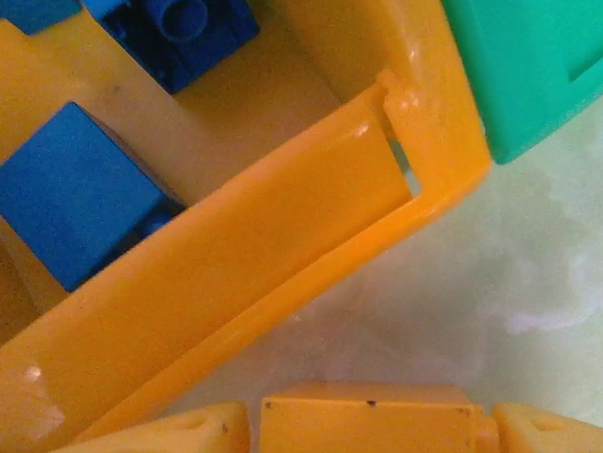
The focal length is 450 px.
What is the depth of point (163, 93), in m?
0.127
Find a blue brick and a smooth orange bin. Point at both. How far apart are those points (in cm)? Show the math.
Blue brick: at (79, 201), depth ≈ 10.5 cm
Smooth orange bin: at (347, 78), depth ≈ 9.6 cm
Offset in the image plane ≈ 6.9 cm
Depth offset = 10.5 − 9.6 = 0.9 cm
Distance = √(offset in the image plane² + depth offset²) = √(6.9² + 0.9²) = 7.0 cm
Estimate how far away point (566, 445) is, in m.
0.071
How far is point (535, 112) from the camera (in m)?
0.080
